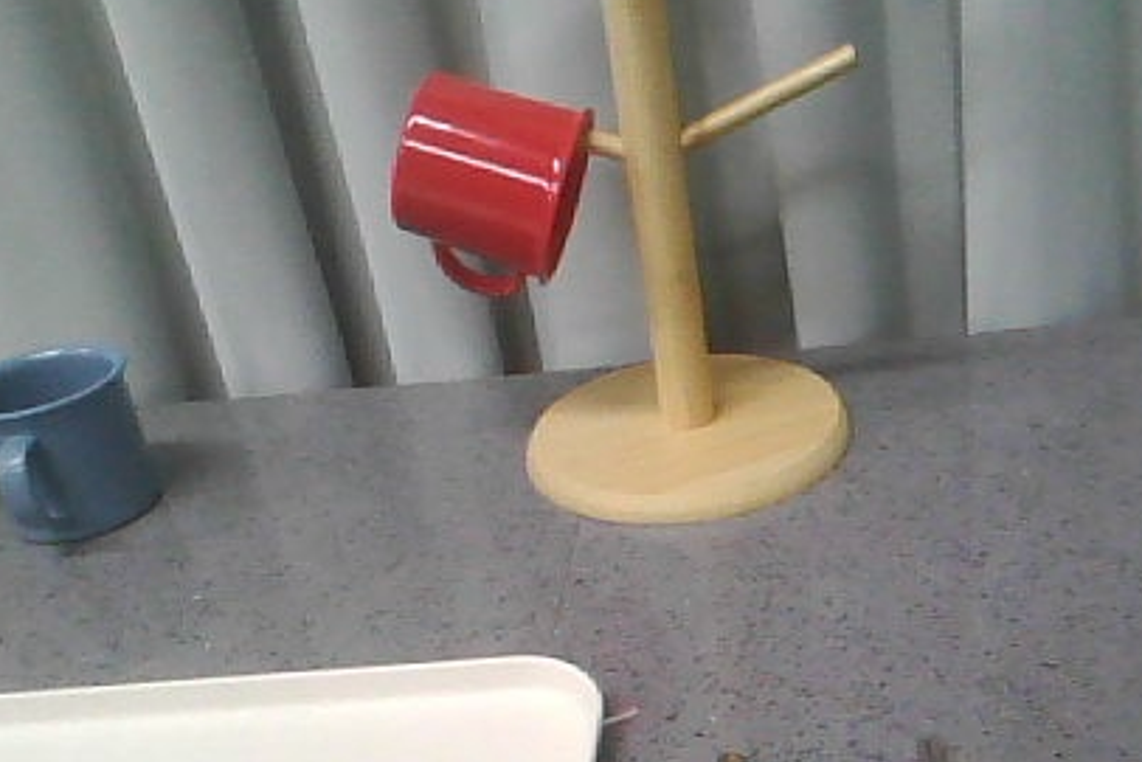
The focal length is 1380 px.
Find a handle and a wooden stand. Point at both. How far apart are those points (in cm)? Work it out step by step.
Handle: at (32, 493), depth ≈ 59.4 cm
Wooden stand: at (687, 437), depth ≈ 62.2 cm
Gap in the image plane ≈ 27.9 cm
Depth gap = 62.2 − 59.4 = 2.8 cm
Straight-line distance = √(gap in the image plane² + depth gap²) = √(27.9² + 2.8²) = 28.0 cm
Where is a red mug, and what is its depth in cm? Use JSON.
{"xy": [488, 178], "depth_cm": 54.5}
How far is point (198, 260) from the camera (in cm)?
70.9
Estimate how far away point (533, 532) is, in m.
0.590
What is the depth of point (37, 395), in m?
0.639
